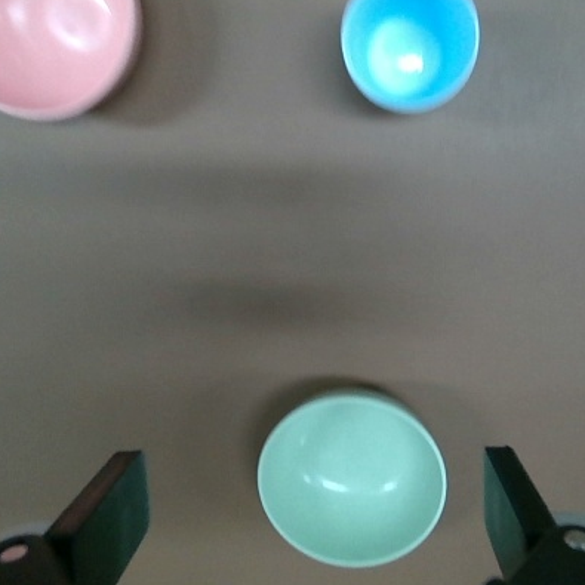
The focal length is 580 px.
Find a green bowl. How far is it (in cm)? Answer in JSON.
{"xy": [351, 477], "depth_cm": 45.0}
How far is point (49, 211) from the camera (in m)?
0.434
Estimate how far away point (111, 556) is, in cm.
12.7
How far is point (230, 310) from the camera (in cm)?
44.1
